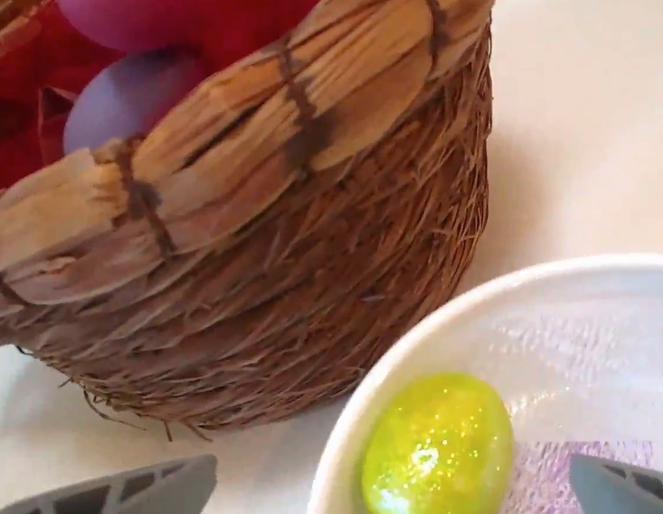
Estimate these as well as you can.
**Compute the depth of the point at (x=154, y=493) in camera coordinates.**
91 mm.

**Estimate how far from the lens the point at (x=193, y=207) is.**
124 mm.

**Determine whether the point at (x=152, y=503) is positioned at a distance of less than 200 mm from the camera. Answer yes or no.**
Yes.

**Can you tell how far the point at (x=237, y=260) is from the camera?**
143 mm.

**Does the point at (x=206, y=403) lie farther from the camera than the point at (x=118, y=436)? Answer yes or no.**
No.

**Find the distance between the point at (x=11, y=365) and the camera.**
299 mm.

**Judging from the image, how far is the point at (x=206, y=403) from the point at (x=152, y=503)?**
98 mm.

